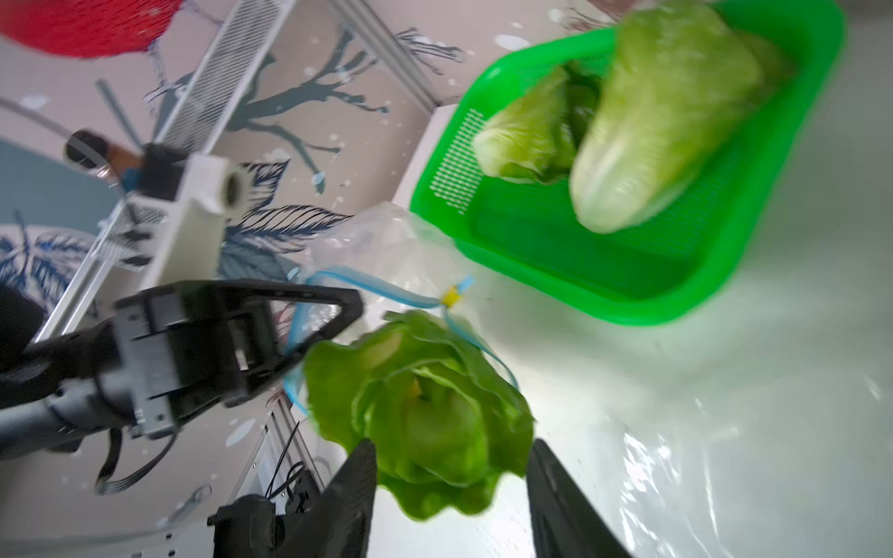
1. Find x, y, z, in cm, such that the cabbage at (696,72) is at the fingertip point plus (x, y, z) along the camera axes x right, y down, z forward.
(16.8, -18.0, 11.8)
